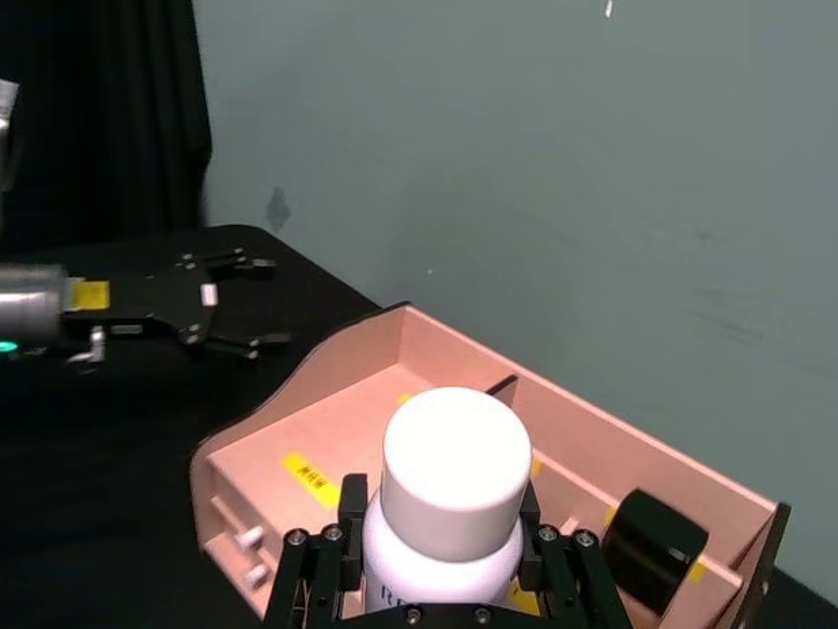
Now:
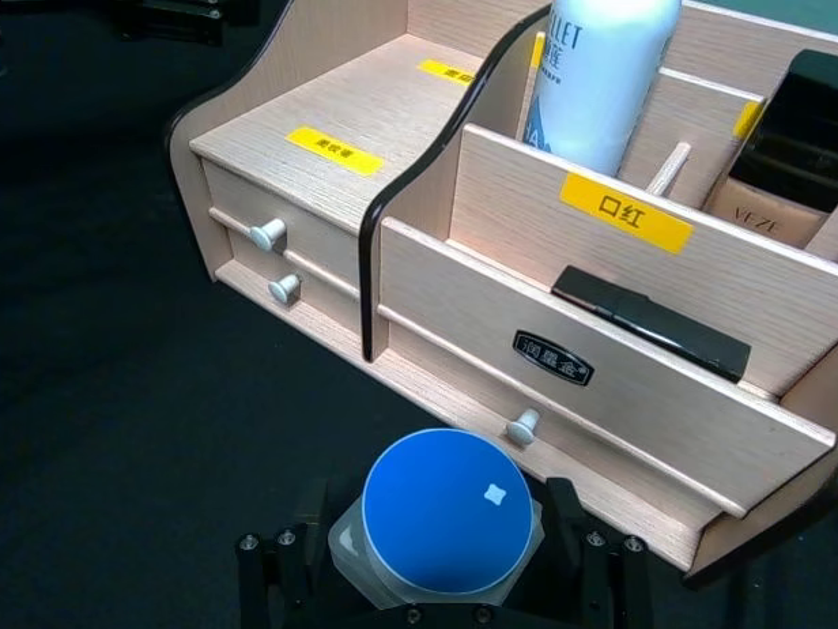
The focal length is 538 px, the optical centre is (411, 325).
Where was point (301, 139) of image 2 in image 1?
[289, 464]
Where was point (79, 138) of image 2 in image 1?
[135, 392]
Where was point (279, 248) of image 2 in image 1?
[255, 547]
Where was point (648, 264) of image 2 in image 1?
hidden
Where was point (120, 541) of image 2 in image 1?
out of view
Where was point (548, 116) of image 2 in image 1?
hidden
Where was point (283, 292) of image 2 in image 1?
[253, 578]
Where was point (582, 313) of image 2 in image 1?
out of view
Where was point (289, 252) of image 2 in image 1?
[262, 551]
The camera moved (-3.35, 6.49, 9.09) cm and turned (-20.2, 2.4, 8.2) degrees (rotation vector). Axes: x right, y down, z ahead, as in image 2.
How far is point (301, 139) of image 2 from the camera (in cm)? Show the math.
Same point in image 1: (289, 464)
Lens distortion: small
With the camera's turn undone = (289, 464) rotated by (20.2, -2.4, -8.2) degrees = (277, 289)
Shift in y = 289 - 139 = 150 px
Pixels from centre = 289 - 325 = -36 px
Depth = (focal length × move down - pixels from centre × move ahead) / shift = (538 × 6.49 - (-36) × 9.09) / 150 = (3491.62 - (-327.24)) / 150 = 3818.86 / 150 = 25.5 cm
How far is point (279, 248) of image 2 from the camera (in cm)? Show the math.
Same point in image 1: (255, 547)
Lens distortion: small
With the camera's turn undone = (255, 547) rotated by (20.2, -2.4, -8.2) degrees = (262, 367)
Shift in y = 367 - 248 = 119 px
Pixels from centre = 367 - 325 = 42 px
Depth = (focal length × move down - pixels from centre × move ahead) / shift = (538 × 6.49 - 42 × 9.09) / 119 = (3491.62 - 381.78) / 119 = 3109.84 / 119 = 26.1 cm
